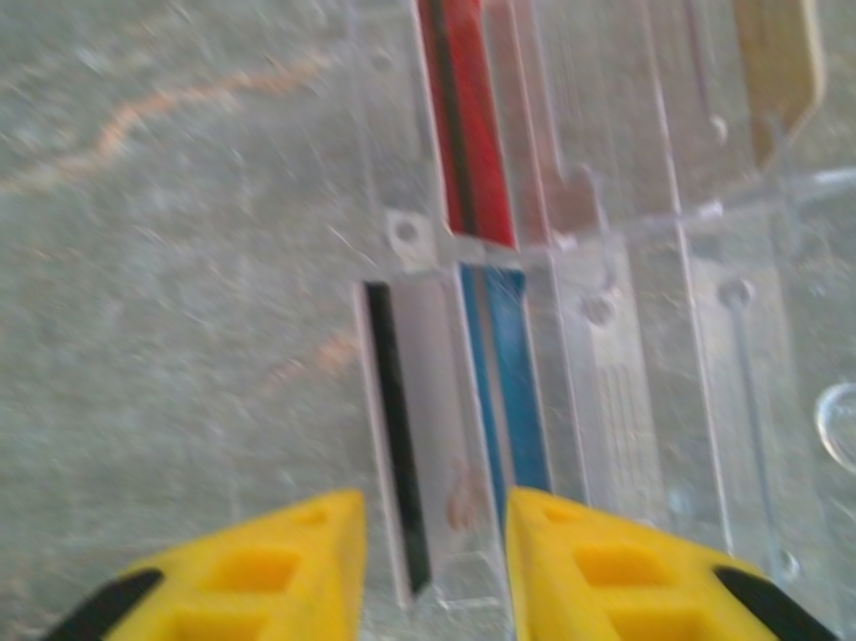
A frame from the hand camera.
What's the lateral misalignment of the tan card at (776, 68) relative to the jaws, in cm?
Right: 12.2 centimeters
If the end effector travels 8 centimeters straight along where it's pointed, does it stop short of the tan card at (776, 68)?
Yep
